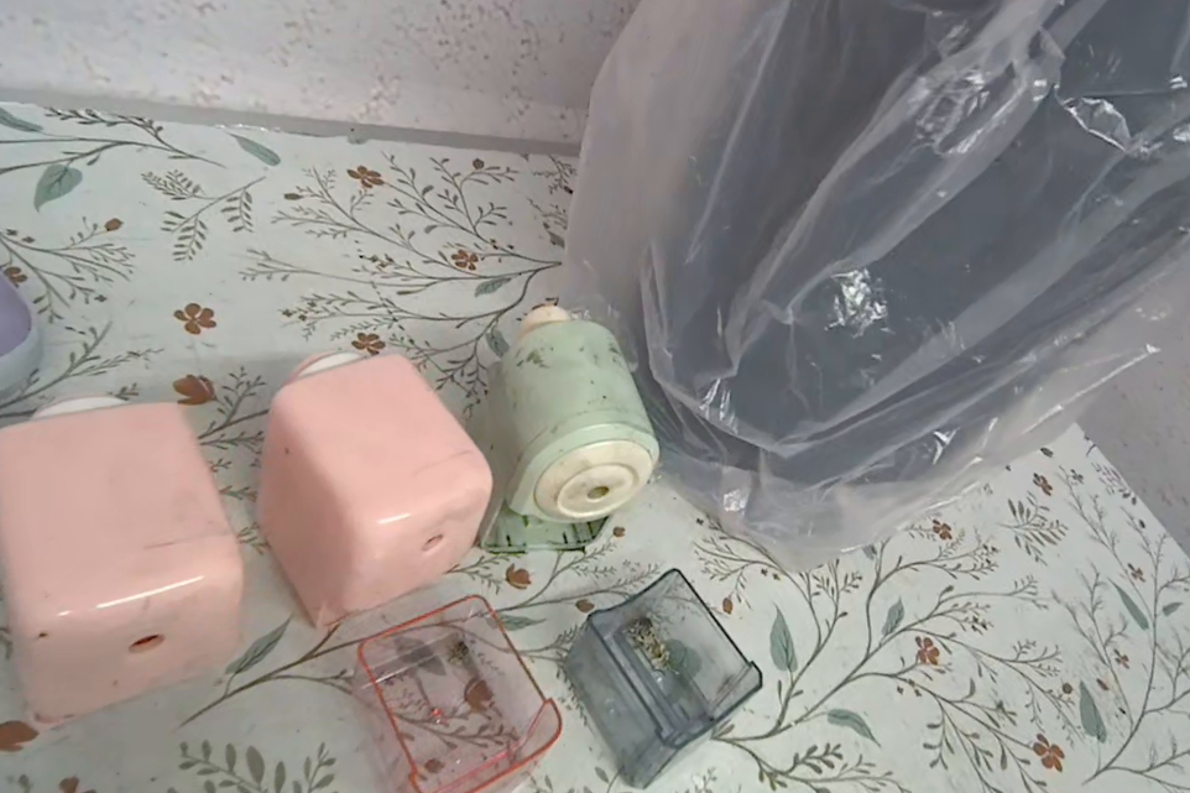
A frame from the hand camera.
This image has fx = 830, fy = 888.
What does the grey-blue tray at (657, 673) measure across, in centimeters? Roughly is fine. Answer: about 7 cm
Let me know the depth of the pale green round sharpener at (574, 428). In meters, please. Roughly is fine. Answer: about 0.30 m
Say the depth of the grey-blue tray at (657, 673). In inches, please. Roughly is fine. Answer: about 13 in
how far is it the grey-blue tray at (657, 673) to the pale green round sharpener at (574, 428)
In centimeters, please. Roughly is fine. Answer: about 10 cm
